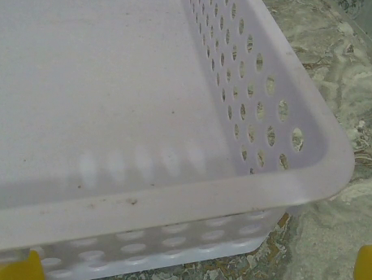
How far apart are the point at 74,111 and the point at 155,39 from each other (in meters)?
0.094

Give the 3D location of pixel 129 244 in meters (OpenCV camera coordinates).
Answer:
(-0.019, 0.036, 0.109)

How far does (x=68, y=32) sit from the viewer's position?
0.256 m

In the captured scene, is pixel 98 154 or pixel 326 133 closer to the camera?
pixel 326 133

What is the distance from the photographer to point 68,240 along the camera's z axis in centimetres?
7.4

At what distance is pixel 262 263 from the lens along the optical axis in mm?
151

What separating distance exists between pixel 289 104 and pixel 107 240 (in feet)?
0.252

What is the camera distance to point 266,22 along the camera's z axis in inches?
5.24

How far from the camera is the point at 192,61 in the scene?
240mm

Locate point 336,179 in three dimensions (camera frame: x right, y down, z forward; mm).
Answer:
(39, 10, 82)

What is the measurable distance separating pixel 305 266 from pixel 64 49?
0.716ft

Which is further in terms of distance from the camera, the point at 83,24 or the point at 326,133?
the point at 83,24

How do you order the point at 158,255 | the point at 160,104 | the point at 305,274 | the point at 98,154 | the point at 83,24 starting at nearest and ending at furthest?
1. the point at 158,255
2. the point at 305,274
3. the point at 98,154
4. the point at 160,104
5. the point at 83,24

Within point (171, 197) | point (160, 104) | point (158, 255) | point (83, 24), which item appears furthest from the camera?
point (83, 24)

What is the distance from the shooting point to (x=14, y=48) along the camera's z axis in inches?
9.43

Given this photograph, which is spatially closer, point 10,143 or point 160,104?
point 10,143

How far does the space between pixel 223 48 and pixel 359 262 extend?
0.425 ft

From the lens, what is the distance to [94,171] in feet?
0.581

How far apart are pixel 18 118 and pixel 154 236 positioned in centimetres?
13.8

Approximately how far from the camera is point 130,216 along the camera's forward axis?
0.077m

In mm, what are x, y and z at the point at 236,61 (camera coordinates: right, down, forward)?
(26, -40, 162)

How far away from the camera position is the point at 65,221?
75 millimetres

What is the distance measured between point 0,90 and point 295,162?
0.195 metres
